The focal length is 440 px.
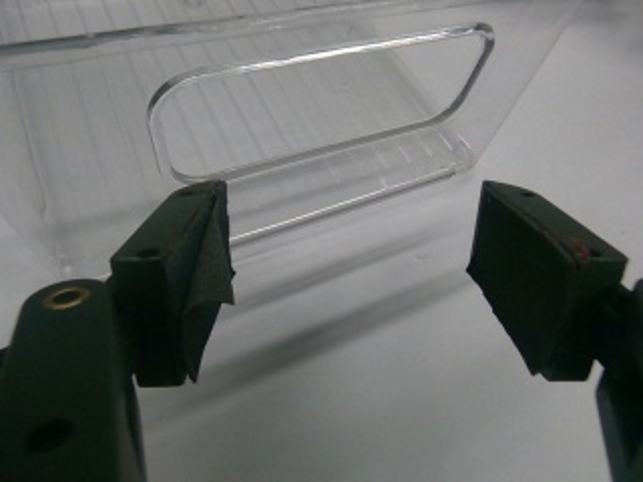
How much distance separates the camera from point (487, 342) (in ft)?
0.451

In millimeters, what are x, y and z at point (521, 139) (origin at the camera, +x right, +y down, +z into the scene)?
(88, -45, 189)

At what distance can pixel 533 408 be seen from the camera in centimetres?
12.9

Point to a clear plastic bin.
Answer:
[328,91]

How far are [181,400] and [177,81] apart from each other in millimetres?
81

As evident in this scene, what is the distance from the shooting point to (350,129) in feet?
0.573

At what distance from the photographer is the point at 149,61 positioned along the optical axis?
0.241ft

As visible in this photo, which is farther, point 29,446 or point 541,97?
point 541,97

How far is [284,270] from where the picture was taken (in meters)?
0.140

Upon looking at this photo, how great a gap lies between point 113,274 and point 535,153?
0.175 meters

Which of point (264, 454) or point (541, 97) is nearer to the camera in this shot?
point (264, 454)

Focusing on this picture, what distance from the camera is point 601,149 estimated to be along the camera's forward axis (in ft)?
0.635

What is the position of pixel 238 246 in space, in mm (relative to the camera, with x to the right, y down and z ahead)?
(-27, 2, 141)

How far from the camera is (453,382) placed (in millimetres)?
129

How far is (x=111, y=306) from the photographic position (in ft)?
0.229

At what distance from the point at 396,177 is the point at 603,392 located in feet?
0.355

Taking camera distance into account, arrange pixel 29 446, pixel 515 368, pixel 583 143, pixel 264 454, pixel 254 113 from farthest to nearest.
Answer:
pixel 583 143 → pixel 254 113 → pixel 515 368 → pixel 264 454 → pixel 29 446
